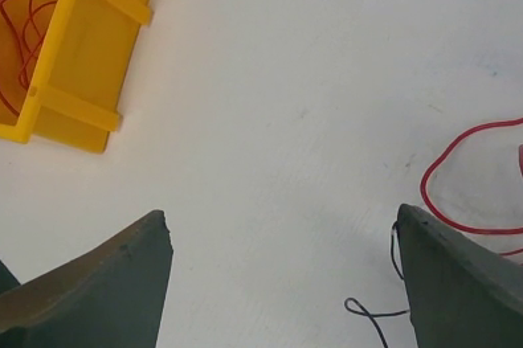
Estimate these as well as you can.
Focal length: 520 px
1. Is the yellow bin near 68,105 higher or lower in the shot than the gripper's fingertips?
higher
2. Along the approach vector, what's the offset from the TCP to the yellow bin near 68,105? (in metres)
0.168 m
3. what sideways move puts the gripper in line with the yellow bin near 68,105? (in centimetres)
left: 14.8 cm
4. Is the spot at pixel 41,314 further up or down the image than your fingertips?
down
